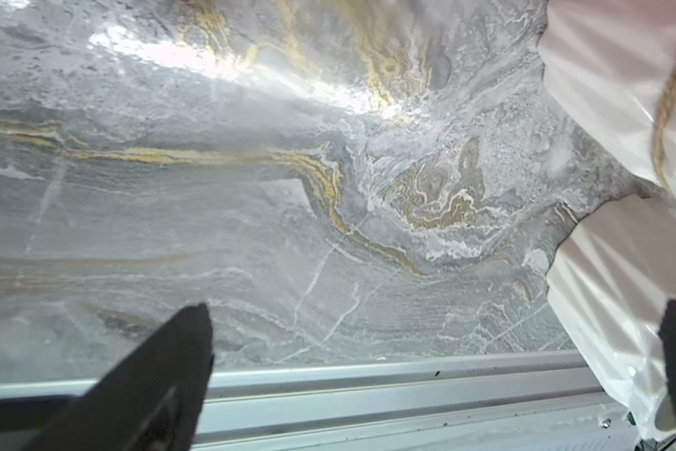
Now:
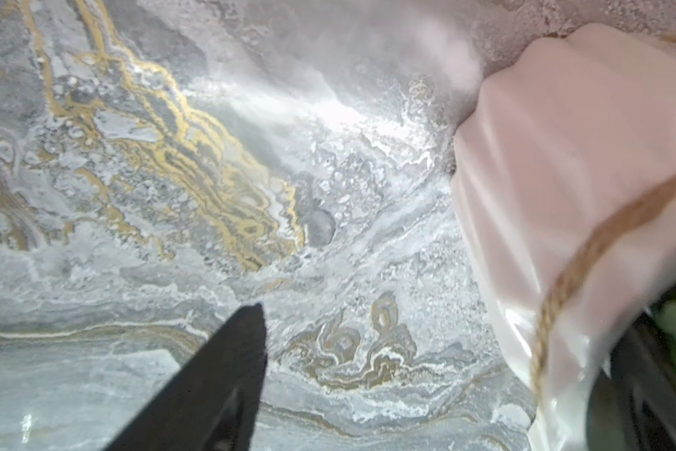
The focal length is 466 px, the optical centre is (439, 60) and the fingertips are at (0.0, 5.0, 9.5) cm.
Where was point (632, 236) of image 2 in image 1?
out of view
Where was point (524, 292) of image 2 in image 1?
[654, 69]
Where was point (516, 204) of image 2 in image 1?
[641, 20]
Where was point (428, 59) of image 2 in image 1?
out of view
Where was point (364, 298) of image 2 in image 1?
[457, 141]
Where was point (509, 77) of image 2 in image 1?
out of view
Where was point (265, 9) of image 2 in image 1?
out of view
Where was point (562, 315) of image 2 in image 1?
out of view
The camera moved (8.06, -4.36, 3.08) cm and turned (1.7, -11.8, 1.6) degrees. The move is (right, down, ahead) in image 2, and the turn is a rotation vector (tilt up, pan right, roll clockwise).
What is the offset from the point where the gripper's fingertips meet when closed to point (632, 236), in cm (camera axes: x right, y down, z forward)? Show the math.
Same point in image 1: out of view, so can't triangulate
Estimated depth ≈ 8.7 cm
Right of the camera ≈ 3.6 cm
Down from the camera ≈ 3.1 cm
From the fingertips = (right, down, depth) - fingertips = (3.6, 3.1, 8.7) - (0.0, 5.0, 9.5) = (3.6, -1.9, -0.8) cm
Between the fingers? no
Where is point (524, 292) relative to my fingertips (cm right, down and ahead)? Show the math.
Same point in image 1: (654, 69)
Lens distortion: small
Corrected for the turn = (654, 69) rotated by (-1.7, 11.8, -1.6) degrees = (785, 77)
Disparity in x = 785 - 524 = 261 px
Pixels from centre = 785 - 439 = 346 px
Depth = (focal length · move right - pixels from centre · move ahead) / disparity = (466 · 8.06 - 346 · 3.08) / 261 = (3755.96 - 1065.68) / 261 = 2690.28 / 261 = 10.3 cm
Right of the camera ≈ 1.9 cm
Down from the camera ≈ 4.8 cm
From the fingertips = (right, down, depth) - fingertips = (1.9, 4.8, 10.3) - (0.0, 5.0, 9.5) = (1.9, -0.2, 0.8) cm
Between the fingers? maybe
